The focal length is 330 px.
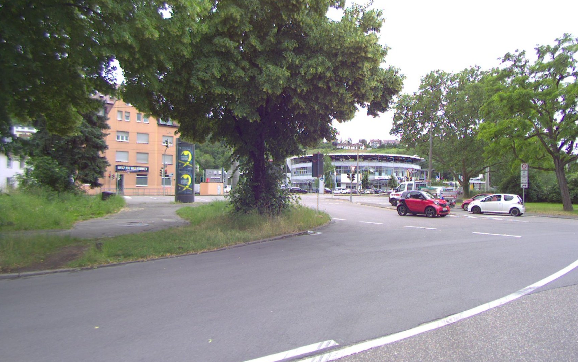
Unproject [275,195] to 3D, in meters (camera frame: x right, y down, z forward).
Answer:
(-0.58, 0.60, 14.14)

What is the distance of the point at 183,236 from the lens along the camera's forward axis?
10006 millimetres

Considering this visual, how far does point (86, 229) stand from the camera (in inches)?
454

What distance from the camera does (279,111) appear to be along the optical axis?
1358cm

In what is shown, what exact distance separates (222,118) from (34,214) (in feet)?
26.1

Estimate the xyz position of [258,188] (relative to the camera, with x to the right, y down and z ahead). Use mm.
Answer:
(-1250, 312, 13869)

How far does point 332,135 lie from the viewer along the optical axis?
50.2 ft

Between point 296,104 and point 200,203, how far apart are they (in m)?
12.9

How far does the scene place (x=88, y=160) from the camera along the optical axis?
22.4 m

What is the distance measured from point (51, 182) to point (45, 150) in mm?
2166

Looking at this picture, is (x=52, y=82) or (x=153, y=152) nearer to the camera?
(x=52, y=82)

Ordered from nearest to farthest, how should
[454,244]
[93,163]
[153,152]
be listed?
[454,244] → [93,163] → [153,152]

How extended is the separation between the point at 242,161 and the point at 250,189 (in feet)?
4.34

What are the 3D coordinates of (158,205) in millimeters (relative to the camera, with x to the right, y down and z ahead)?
(-8165, 1502, 21078)

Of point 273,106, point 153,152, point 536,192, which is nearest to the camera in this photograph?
point 273,106

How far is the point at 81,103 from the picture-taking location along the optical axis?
37.6 feet

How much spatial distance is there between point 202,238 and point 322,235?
142 inches

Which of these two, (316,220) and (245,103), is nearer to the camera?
(245,103)

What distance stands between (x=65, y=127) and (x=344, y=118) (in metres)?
10.5

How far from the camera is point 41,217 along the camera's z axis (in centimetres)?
1400

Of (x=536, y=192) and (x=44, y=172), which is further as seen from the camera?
(x=536, y=192)

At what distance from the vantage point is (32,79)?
976 cm

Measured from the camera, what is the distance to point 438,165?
46.3 metres
